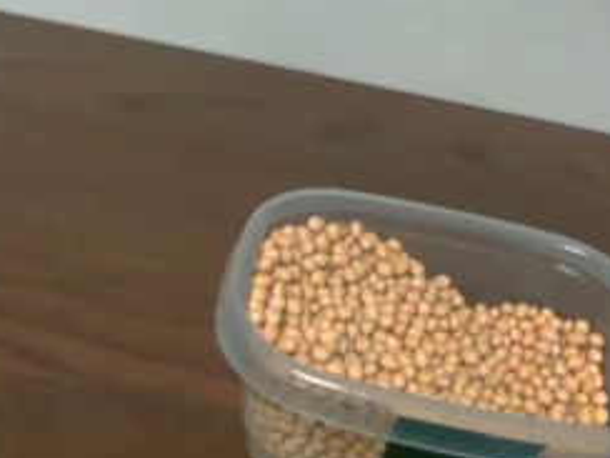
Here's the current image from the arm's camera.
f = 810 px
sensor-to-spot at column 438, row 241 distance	33 cm
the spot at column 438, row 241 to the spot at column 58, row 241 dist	19 cm
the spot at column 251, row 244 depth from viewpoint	29 cm
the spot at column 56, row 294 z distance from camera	36 cm
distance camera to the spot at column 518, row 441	24 cm
